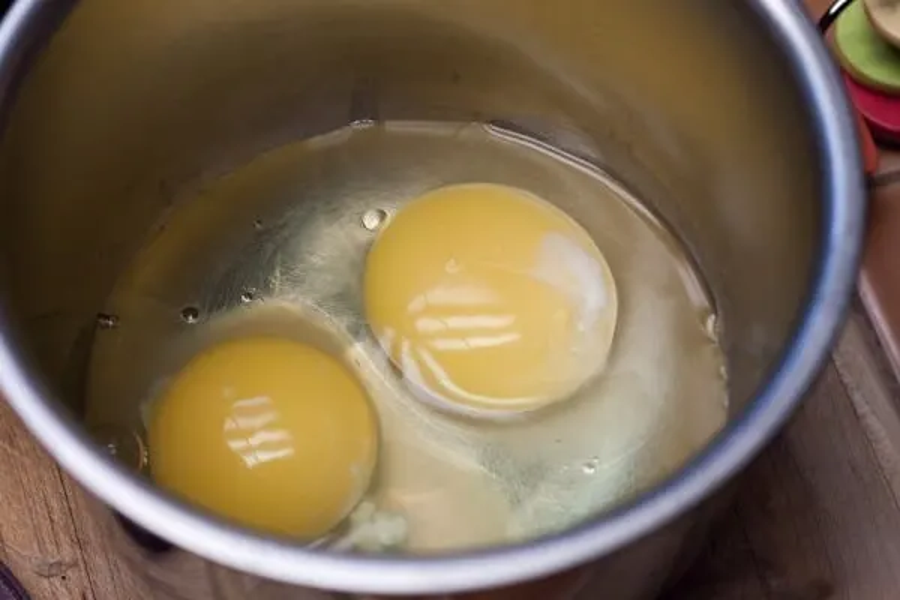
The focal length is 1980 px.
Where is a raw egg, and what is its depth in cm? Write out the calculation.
Pixel: (491, 300)
Edge pixels: (371, 252), (611, 345)
Size in the image = √((611 − 371)² + (345 − 252)²) = 257 px
Real size ≈ 4.1 cm
Depth = focal length × real size / size in the image = 1980 × 4.1 / 257 = 31.6 cm
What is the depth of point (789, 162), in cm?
28.1
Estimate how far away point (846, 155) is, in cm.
26.4
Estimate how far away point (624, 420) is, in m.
0.32
